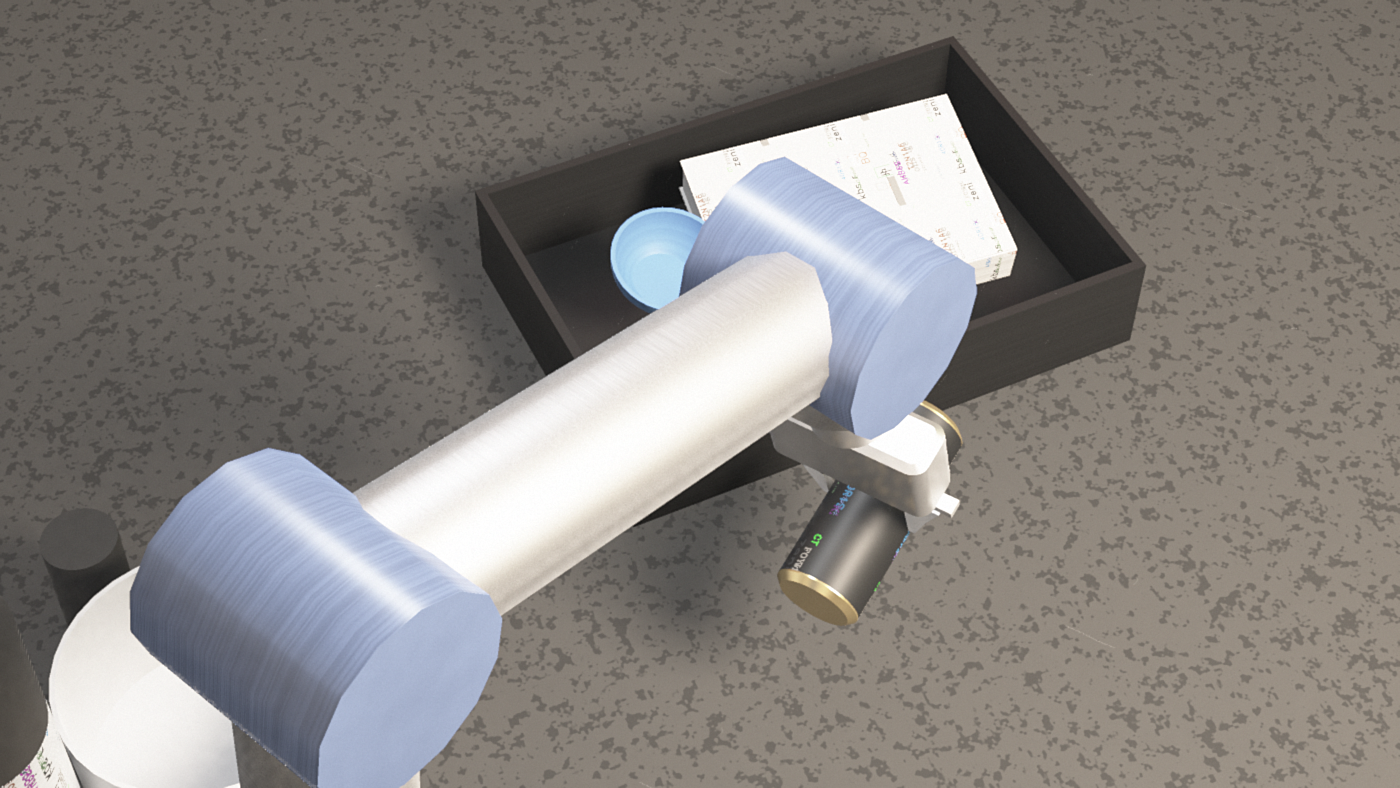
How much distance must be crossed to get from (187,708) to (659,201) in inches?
20.21

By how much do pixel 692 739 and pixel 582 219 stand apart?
430 millimetres

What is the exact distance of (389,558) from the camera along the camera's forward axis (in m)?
0.875

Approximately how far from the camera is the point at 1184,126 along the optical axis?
1.732 metres

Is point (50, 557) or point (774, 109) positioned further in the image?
point (774, 109)

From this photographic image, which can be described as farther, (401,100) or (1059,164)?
(401,100)

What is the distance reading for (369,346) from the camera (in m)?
1.583

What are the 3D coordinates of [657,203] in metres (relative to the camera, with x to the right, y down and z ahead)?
(-0.031, -0.138, 1.660)

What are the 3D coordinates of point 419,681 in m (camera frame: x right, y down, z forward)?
(-0.108, 0.111, 0.881)

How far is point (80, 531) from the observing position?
4.559 feet

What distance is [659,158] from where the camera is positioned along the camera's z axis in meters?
1.627

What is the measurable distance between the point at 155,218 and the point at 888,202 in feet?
1.752

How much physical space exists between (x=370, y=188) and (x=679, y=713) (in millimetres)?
511

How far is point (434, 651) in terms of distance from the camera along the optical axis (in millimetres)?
878

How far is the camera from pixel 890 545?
1306 millimetres

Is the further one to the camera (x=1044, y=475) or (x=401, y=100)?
(x=401, y=100)

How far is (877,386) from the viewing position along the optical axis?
1.086 meters
